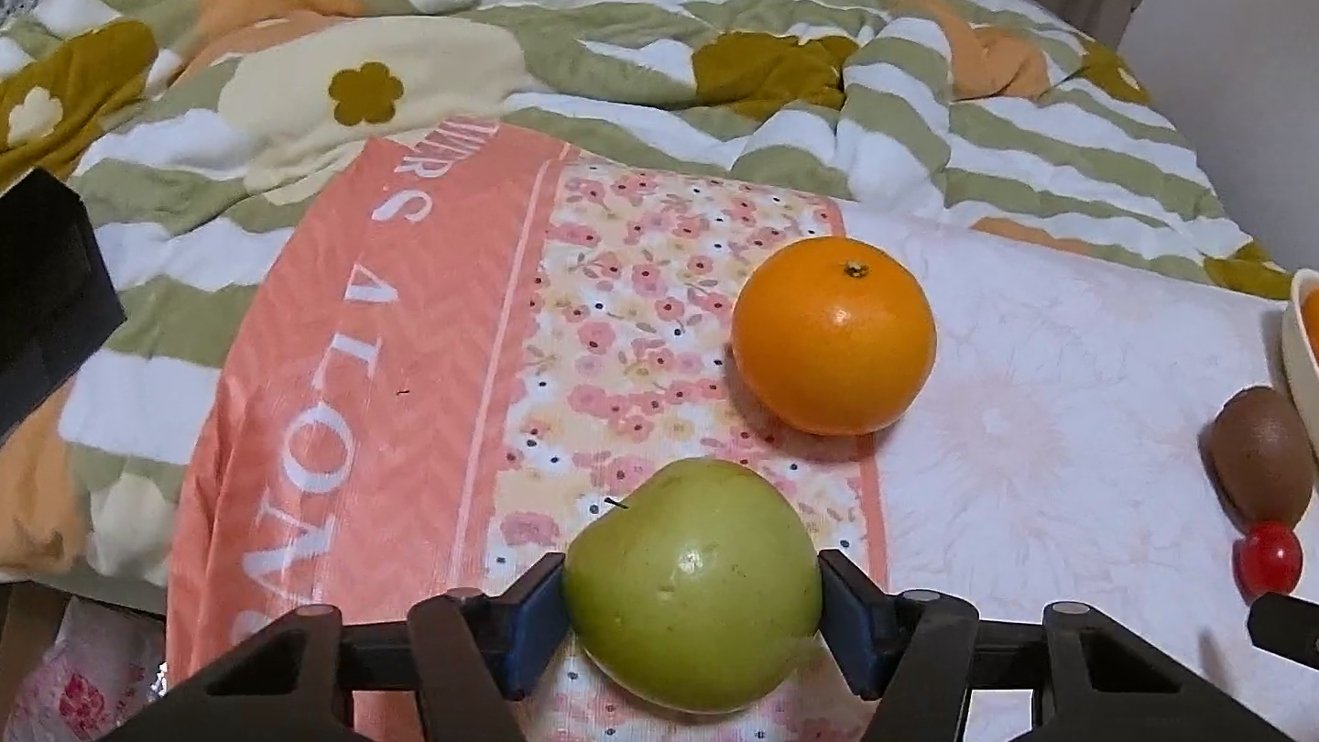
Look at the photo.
Determine whether the green apple near 693,591 is narrower than 3 centimeters. Answer yes or no.
Answer:
no
Determine whether the orange near 831,322 is narrower than 9 centimeters. Answer yes or no.
Answer:
yes
Please compare the green apple near 693,591 and the orange near 831,322 and say which is nearer to the camera.
Answer:
the green apple
